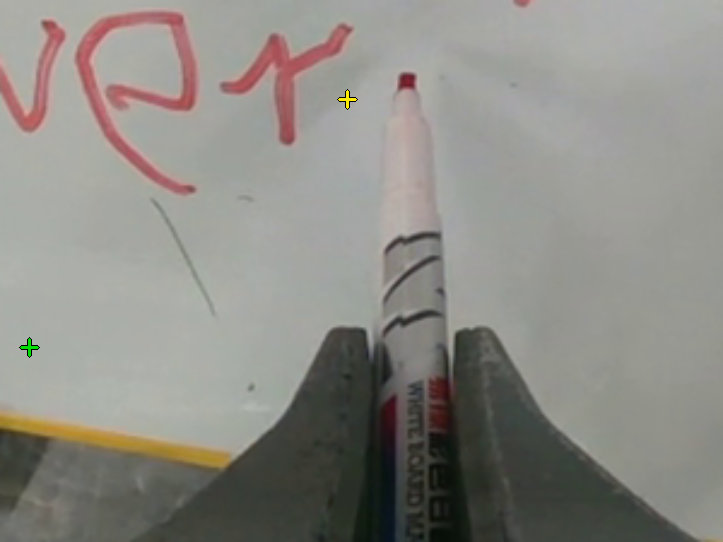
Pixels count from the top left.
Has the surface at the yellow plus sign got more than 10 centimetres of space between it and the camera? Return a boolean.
true
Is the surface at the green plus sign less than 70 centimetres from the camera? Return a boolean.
true
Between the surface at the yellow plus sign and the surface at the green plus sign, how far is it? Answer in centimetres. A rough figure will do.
11
